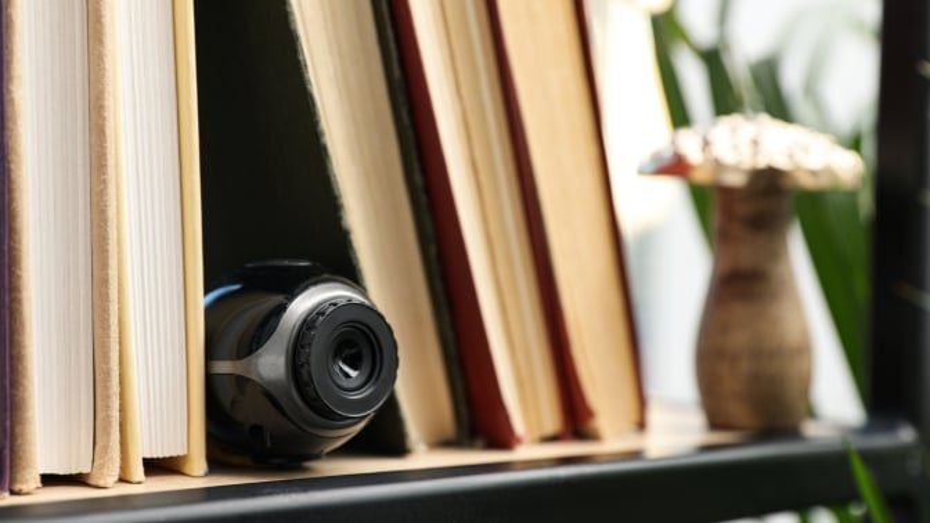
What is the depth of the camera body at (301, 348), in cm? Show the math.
Edges: (296, 259), (296, 463)
Physical span ≈ 5.3 cm
Span in the image = 463 − 259 = 204 px
Focal length ≈ 2600 px
Depth = focal length × physical span ÷ span in the image = 2600 × 5.3 ÷ 204 = 67.5 cm
